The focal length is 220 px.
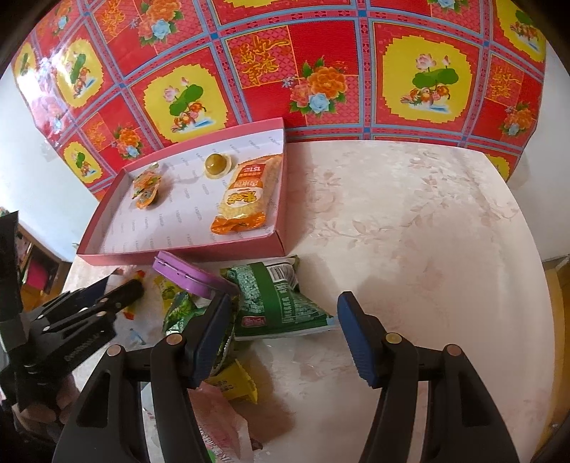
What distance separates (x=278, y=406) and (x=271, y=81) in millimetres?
292

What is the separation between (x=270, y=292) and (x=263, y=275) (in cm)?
1.2

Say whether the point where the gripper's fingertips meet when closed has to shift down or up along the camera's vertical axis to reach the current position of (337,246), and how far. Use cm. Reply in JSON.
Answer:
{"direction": "up", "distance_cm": 3.0}

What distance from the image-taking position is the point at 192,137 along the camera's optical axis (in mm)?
260

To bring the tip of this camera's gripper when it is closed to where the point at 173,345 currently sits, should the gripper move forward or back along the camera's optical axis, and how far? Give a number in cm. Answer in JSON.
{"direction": "back", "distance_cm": 6.2}

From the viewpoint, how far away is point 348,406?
4.01 inches

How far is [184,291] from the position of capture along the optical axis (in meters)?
0.137

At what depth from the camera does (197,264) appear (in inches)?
7.06

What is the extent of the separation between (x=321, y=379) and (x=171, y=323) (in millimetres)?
102

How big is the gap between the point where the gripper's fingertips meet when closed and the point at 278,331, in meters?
0.023

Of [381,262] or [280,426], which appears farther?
[381,262]

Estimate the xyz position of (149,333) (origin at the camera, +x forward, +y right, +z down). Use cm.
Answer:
(15.2, -12.1, 8.3)

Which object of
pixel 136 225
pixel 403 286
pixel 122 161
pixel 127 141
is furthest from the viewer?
pixel 122 161

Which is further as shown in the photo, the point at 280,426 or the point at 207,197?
the point at 207,197

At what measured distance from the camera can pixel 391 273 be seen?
14.5 cm

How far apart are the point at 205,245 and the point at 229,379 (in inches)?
3.67

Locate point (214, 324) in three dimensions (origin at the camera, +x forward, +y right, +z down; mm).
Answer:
(86, -31, 37)

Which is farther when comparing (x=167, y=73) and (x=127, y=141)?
(x=127, y=141)

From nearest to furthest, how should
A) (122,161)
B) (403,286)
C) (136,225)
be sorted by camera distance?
(403,286)
(136,225)
(122,161)

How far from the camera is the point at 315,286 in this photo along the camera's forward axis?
152 mm

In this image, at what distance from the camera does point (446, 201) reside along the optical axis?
162 mm

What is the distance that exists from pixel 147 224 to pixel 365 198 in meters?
0.242

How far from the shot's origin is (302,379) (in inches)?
4.64

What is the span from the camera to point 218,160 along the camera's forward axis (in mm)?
235

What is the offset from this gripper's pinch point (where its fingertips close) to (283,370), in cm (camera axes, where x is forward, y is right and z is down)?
(-0.6, -0.3, 4.9)

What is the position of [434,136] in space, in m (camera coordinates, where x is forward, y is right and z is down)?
(0.213, 0.193, -0.133)

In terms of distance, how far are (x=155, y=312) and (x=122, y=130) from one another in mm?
278
